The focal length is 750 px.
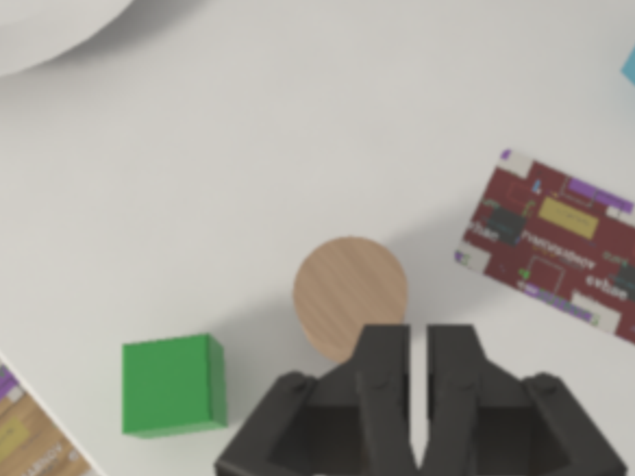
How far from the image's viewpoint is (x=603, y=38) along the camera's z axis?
316 mm

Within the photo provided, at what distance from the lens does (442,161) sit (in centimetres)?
30.3

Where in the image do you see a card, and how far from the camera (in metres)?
(581, 251), 0.286 metres

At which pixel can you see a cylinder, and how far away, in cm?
(349,294), 25.6 cm

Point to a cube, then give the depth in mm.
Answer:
[172,387], 255 mm

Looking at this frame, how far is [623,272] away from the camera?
0.28 meters

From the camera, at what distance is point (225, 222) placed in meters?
0.30
